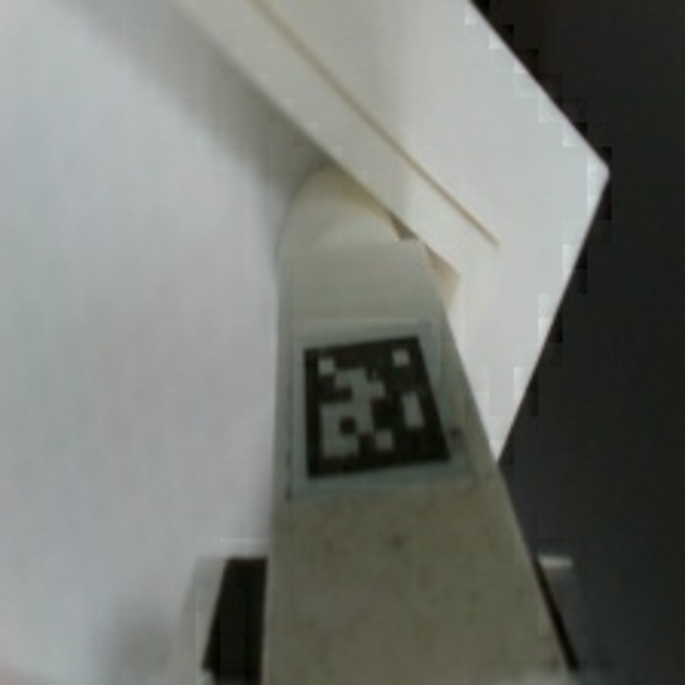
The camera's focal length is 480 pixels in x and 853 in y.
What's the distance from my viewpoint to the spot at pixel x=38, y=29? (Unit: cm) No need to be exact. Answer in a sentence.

From where the picture was taken, the spot at pixel x=38, y=29 is about 11 cm away.

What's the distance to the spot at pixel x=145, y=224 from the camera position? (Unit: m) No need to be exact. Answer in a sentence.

The camera is separated from the spot at pixel x=145, y=224 by 0.13 m.

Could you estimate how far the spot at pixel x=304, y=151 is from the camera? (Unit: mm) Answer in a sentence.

The camera sees the spot at pixel x=304, y=151 at a depth of 128 mm.

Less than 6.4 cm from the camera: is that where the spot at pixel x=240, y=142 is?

No

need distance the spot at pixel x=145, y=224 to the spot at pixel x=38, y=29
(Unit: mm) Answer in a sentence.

Going straight from the spot at pixel x=145, y=224 to the spot at pixel x=38, y=29 covers 33 mm.

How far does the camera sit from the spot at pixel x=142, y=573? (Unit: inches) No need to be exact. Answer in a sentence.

In this image, the depth of the spot at pixel x=142, y=573 is roughly 6 in.

